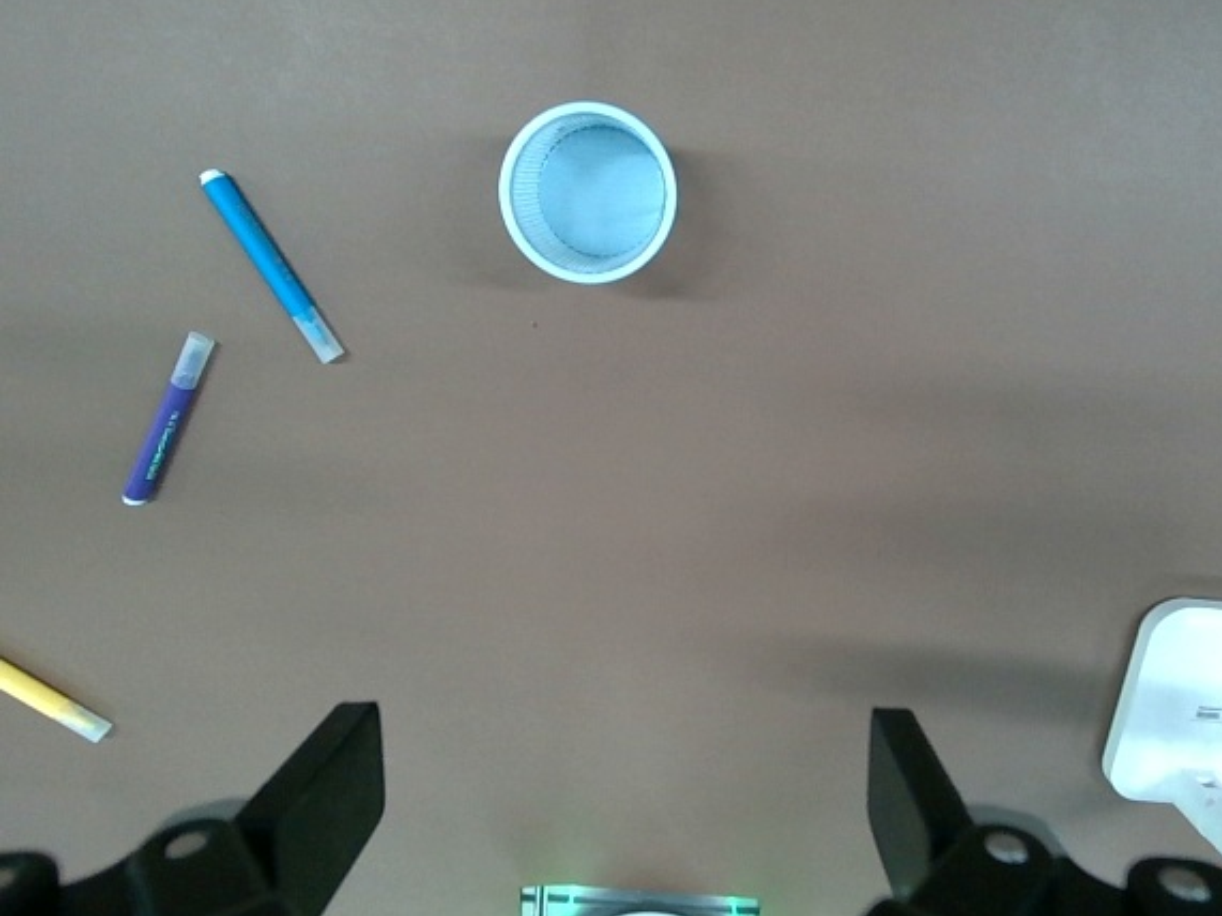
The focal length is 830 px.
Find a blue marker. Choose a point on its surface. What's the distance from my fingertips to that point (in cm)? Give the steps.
Where the fingertips would meet: pixel (635, 728), depth ~ 16.4 cm
Blue marker: pixel (270, 266), depth ~ 51.7 cm
Ahead = object depth - fingertip depth = 51.7 - 16.4 = 35.3 cm
Right of the fingertips ~ -25.2 cm
Down from the fingertips ~ -16.1 cm
Straight-line distance = sqrt(ahead**2 + right**2 + down**2) = sqrt(35.3**2 + (-25.2)**2 + (-16.1)**2) = 46.3 cm
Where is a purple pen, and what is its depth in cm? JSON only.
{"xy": [170, 422], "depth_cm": 54.5}
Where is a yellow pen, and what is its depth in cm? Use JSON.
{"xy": [54, 700], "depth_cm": 60.8}
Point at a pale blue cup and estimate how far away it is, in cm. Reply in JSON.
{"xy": [589, 195], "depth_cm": 51.2}
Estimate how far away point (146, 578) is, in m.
0.588
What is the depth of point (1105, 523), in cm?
58.2
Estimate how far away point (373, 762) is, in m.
0.146
